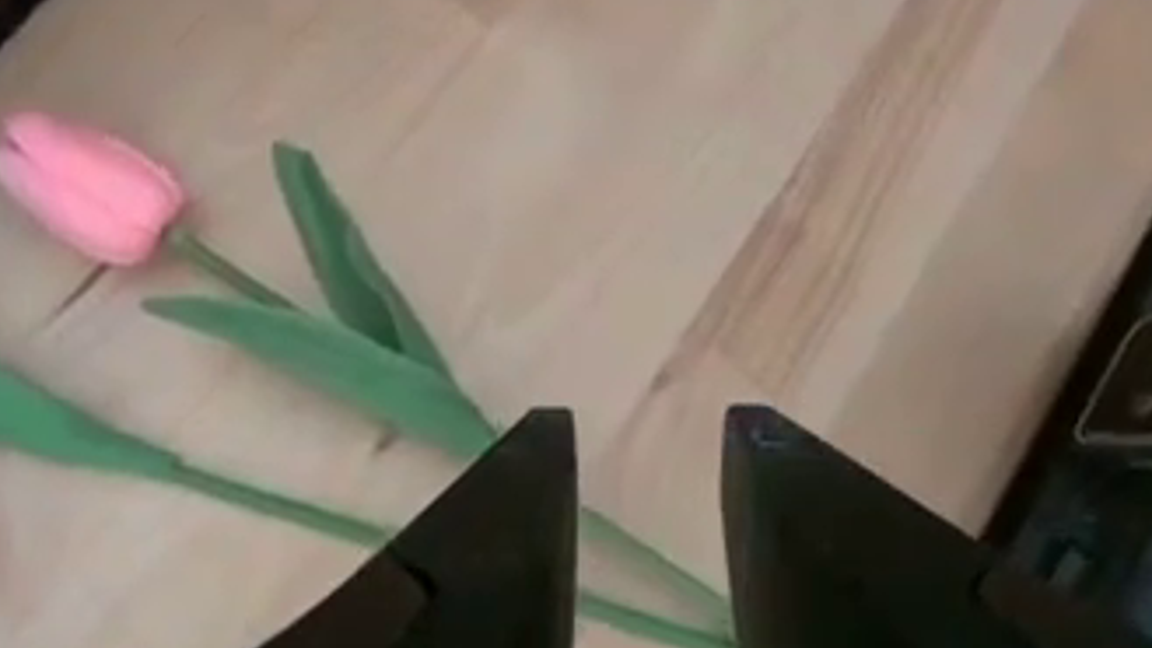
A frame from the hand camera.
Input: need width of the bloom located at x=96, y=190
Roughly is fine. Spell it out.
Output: one inch
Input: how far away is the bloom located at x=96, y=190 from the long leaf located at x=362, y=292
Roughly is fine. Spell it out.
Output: three inches
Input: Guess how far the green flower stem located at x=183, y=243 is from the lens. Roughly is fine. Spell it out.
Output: twelve inches
